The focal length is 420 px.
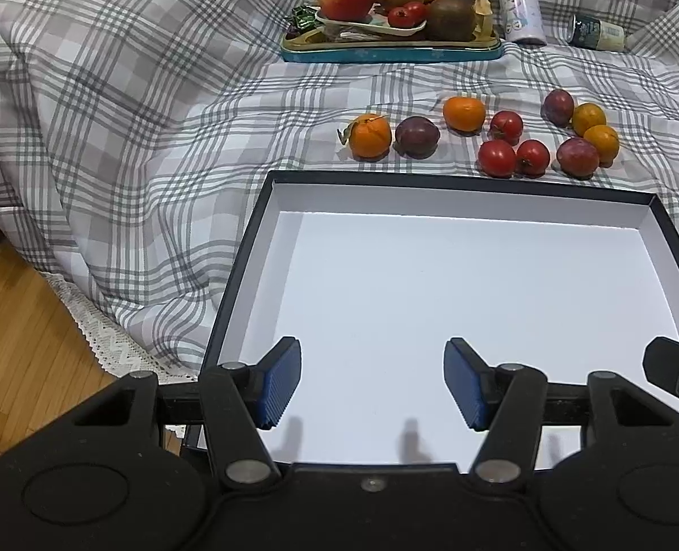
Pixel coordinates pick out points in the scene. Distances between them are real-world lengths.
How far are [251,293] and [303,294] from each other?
36 millimetres

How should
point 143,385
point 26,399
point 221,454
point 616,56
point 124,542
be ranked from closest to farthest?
point 124,542, point 221,454, point 143,385, point 616,56, point 26,399

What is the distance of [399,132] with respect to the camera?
366 mm

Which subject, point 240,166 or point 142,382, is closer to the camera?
point 142,382

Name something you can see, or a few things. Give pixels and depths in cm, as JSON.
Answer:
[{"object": "box", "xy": [462, 188], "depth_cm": 30.8}, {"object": "loose fruits", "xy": [497, 159], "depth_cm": 33.7}]

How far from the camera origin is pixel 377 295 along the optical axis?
293 millimetres

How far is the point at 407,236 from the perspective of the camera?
12.71 inches

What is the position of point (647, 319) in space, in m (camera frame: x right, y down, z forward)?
(0.231, 0.038, 0.257)

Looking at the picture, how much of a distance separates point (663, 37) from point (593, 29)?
0.124m

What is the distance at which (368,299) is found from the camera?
29.2 cm

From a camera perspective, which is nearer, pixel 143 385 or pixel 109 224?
pixel 143 385

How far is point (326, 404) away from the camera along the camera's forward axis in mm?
250

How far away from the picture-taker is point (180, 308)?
1.162 feet

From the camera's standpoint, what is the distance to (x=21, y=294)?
1114 millimetres

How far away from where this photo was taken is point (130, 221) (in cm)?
42.2

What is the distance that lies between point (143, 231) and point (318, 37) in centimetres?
34.2

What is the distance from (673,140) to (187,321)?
1.830 feet

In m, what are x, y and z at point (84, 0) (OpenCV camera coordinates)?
(-0.298, -0.299, 0.337)
